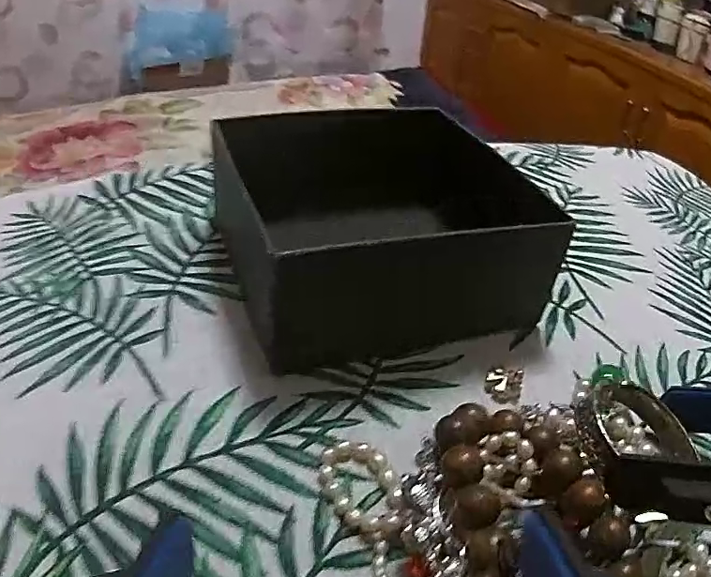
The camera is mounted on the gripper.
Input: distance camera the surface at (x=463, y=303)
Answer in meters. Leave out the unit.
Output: 0.230
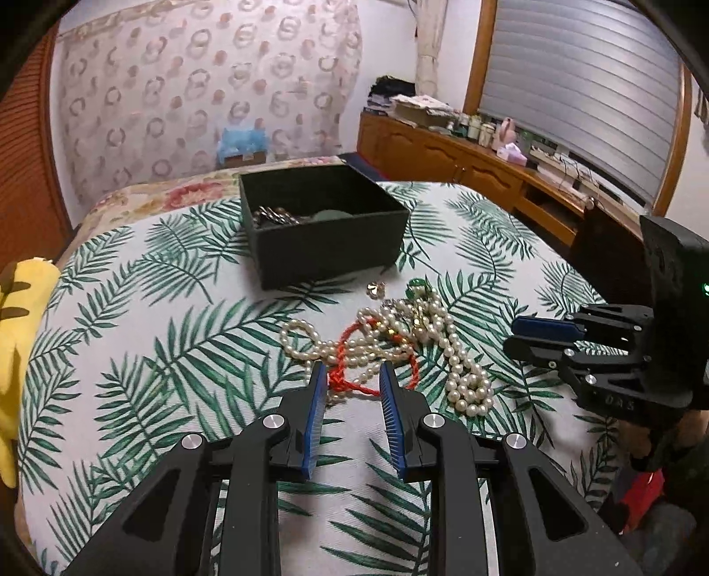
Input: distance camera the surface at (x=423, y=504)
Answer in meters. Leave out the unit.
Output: 0.113
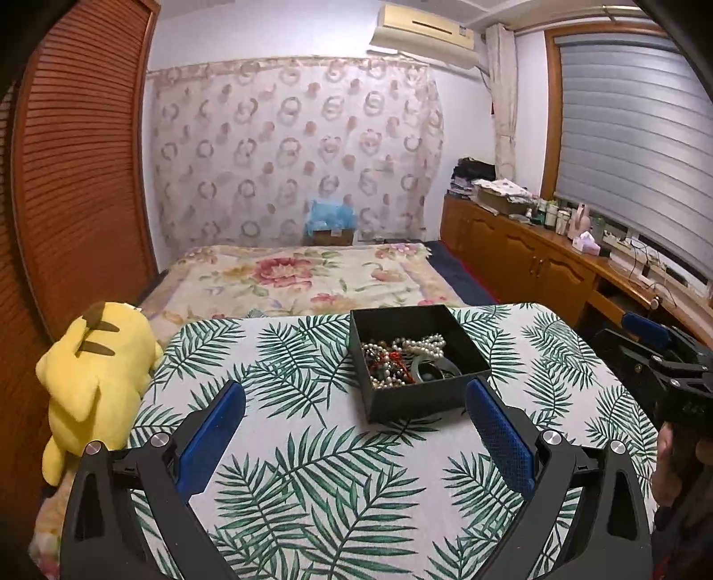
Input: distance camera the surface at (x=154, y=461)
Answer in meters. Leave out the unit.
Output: 0.051
